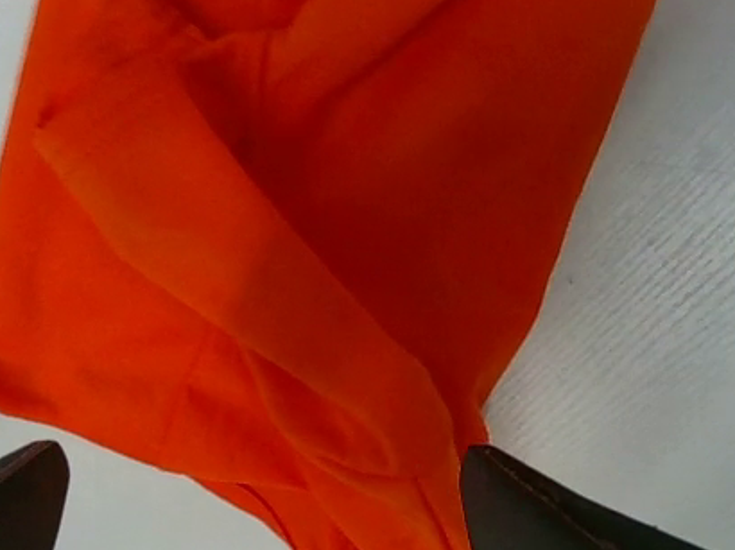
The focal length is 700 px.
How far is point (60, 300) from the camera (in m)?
0.28
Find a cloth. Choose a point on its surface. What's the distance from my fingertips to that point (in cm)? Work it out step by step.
Where the fingertips would meet: at (262, 458), depth ≈ 14.9 cm
Cloth: at (298, 156), depth ≈ 21.6 cm
Forward = object depth - fingertip depth = 21.6 - 14.9 = 6.7 cm
Right of the fingertips ≈ 0.9 cm
Down from the fingertips ≈ -8.6 cm
Total distance = √(forward² + right² + down²) = √(6.7² + 0.9² + (-8.6)²) = 10.9 cm
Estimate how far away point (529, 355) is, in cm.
24.0
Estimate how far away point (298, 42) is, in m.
0.20
